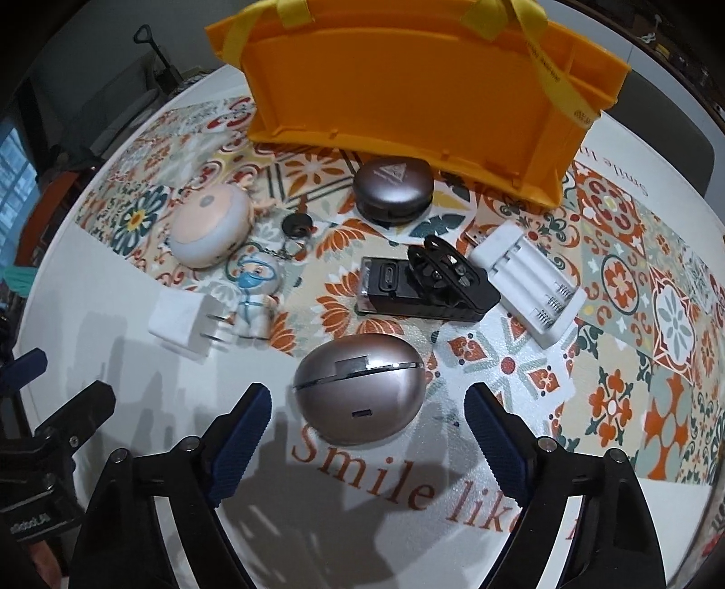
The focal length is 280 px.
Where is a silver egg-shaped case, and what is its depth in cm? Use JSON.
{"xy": [360, 388], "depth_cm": 11.7}
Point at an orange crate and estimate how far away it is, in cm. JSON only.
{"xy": [408, 91], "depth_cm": 14.2}
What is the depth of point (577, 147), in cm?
13.4
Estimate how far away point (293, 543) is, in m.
0.115
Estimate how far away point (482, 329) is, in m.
0.153
